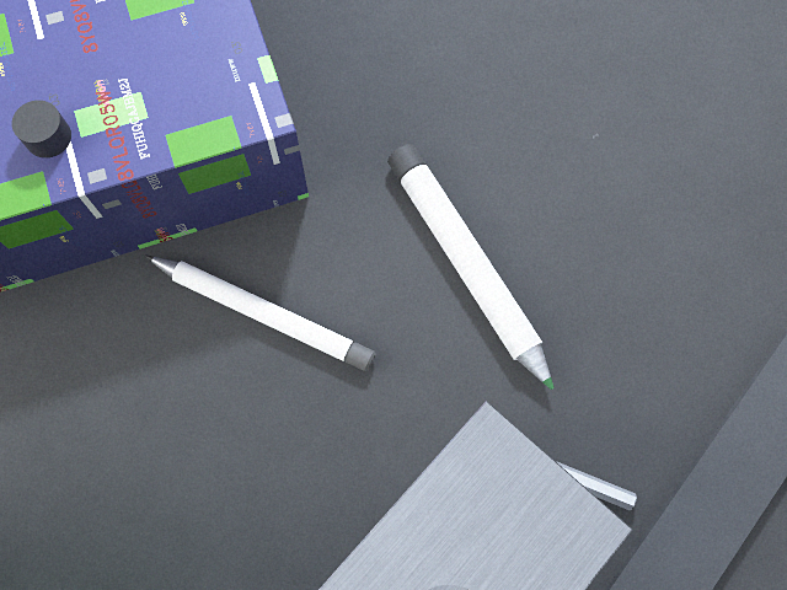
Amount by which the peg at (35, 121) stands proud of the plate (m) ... 0.013 meters
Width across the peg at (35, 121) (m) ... 0.018 meters
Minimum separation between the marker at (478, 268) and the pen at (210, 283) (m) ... 0.050 meters
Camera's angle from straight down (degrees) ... 17°
